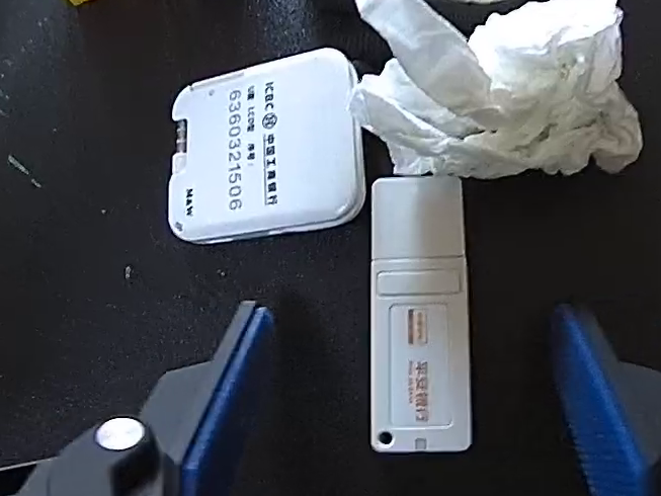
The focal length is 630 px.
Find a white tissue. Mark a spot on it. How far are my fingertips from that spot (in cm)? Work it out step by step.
Where the fingertips would meet: pixel (412, 334), depth ~ 12.9 cm
White tissue: pixel (523, 96), depth ~ 11.4 cm
Ahead = object depth - fingertip depth = 11.4 - 12.9 = -1.5 cm
Right of the fingertips ~ 2.0 cm
Down from the fingertips ~ -4.9 cm
Straight-line distance = sqrt(ahead**2 + right**2 + down**2) = sqrt((-1.5)**2 + 2.0**2 + (-4.9)**2) = 5.5 cm
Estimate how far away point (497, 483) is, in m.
0.114
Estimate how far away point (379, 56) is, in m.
0.155
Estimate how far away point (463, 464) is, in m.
0.116
